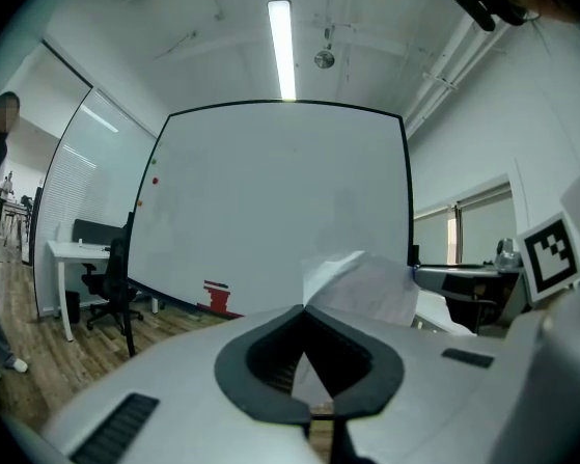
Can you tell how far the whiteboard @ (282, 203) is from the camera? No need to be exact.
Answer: It's roughly 0.50 m from the lens.
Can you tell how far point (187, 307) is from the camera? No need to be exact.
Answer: It's roughly 0.50 m from the lens.
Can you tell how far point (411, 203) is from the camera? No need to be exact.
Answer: It's roughly 0.46 m from the lens.
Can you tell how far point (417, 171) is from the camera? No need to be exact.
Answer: It's roughly 1.78 m from the lens.
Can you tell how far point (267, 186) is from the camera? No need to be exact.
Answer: It's roughly 0.51 m from the lens.
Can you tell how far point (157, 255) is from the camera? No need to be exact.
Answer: It's roughly 0.54 m from the lens.
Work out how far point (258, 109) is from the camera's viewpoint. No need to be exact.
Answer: 0.56 m.
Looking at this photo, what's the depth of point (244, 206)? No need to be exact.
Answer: About 0.51 m from the camera.
